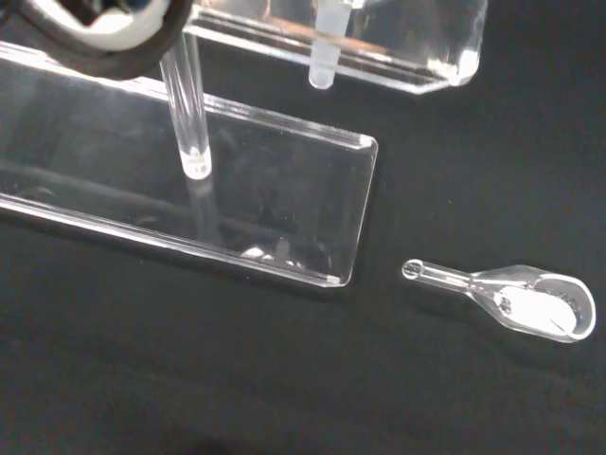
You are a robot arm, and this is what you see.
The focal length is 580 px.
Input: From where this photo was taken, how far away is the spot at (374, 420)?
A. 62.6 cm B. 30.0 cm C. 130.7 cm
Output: B
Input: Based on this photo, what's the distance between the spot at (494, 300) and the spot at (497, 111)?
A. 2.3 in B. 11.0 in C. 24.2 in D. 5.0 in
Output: D
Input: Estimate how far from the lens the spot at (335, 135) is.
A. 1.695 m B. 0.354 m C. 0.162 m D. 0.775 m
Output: B
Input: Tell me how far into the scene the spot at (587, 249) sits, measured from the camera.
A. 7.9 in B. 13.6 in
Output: B
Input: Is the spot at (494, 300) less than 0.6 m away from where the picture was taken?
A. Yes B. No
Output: A
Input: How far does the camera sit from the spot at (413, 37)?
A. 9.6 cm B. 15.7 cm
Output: B
